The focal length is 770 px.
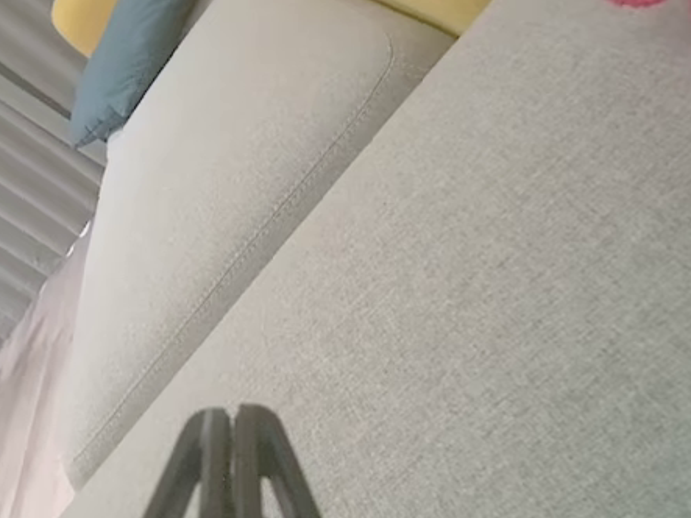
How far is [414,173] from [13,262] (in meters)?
3.982

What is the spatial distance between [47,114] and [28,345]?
1151 mm

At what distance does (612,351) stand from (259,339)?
218mm

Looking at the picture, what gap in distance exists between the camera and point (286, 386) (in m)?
0.345

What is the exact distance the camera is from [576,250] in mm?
256

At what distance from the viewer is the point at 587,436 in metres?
0.211

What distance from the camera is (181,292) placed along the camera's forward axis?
0.698 metres

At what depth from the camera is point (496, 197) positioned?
308mm

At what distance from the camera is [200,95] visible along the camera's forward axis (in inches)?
42.73

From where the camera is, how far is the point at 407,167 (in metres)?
0.390

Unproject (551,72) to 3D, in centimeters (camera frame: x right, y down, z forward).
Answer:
(8.0, -7.3, 33.7)

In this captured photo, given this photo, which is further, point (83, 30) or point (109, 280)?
point (83, 30)

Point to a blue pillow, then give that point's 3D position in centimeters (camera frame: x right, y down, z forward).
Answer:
[142,28], at (-44.2, -49.8, 170.1)

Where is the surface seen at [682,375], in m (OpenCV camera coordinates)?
(0.083, 0.030, 0.203)

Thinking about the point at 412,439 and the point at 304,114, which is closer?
the point at 412,439

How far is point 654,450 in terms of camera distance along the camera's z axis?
7.72 inches

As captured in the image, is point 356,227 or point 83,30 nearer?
point 356,227

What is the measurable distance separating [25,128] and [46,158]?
16.8 cm
